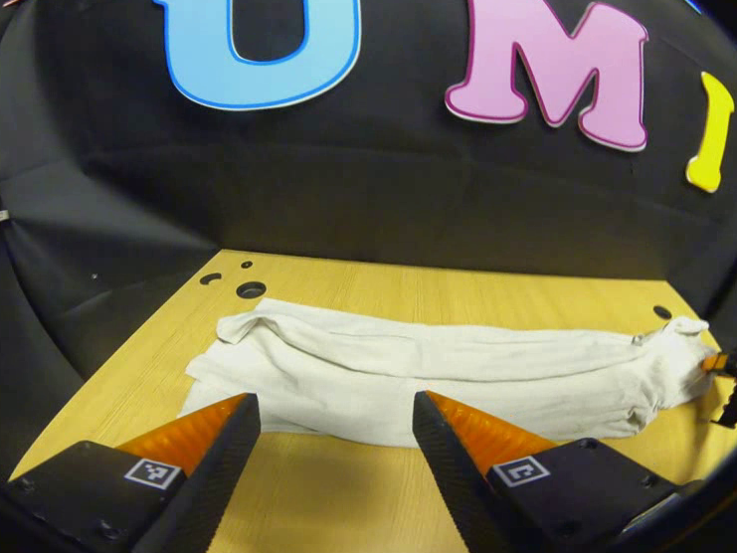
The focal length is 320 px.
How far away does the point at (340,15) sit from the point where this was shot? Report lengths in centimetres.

26.6 centimetres

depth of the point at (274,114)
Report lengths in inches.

14.9 inches

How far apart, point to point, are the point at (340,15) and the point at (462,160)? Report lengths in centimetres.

28.7 centimetres

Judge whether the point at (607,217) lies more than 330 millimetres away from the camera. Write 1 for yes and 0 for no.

1

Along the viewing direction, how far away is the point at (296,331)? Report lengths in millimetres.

383 millimetres

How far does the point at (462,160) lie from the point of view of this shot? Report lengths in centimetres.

42.1 centimetres

